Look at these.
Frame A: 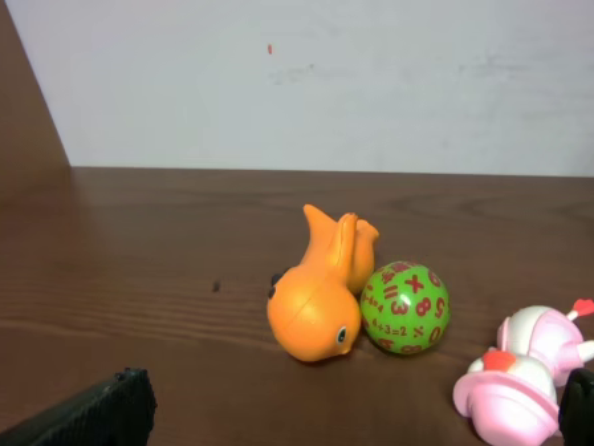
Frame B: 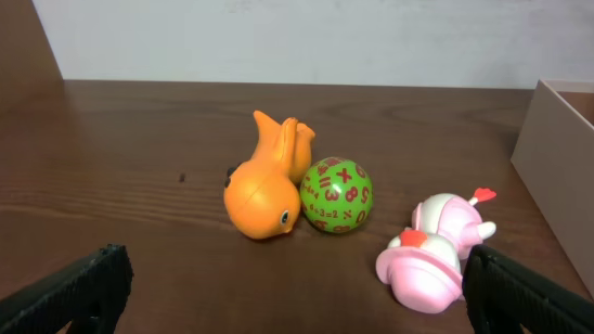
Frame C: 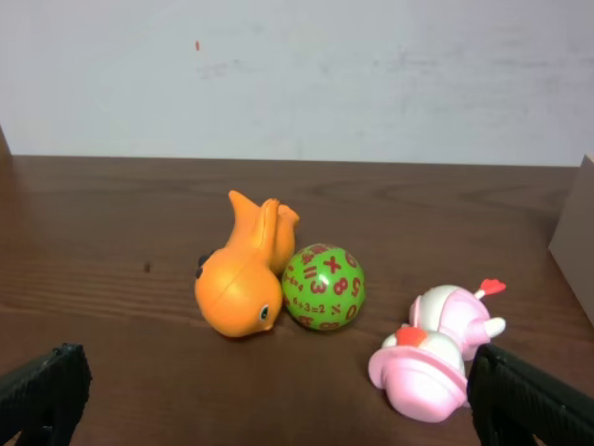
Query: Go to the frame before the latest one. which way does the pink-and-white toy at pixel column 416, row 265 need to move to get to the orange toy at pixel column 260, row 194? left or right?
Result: Left
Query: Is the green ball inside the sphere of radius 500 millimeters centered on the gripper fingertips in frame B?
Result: Yes
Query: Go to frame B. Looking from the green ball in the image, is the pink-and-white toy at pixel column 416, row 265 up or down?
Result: Down
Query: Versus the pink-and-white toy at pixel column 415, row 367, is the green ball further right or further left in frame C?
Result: Left
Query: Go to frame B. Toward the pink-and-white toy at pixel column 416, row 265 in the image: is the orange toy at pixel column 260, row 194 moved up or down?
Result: Down
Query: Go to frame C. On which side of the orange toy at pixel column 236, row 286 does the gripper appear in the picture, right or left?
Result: Right
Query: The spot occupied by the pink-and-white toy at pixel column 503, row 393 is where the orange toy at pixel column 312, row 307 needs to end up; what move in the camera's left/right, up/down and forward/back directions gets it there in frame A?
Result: Right by 113 millimeters; down by 42 millimeters; back by 50 millimeters
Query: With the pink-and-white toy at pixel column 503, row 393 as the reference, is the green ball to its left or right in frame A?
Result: Left
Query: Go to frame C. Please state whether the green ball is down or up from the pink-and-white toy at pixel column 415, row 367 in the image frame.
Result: Up
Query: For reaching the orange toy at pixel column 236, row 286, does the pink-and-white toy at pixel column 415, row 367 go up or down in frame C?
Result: Up
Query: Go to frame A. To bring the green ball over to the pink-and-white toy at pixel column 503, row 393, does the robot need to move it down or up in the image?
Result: Down
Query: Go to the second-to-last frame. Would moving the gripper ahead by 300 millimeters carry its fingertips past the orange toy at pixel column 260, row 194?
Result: Yes
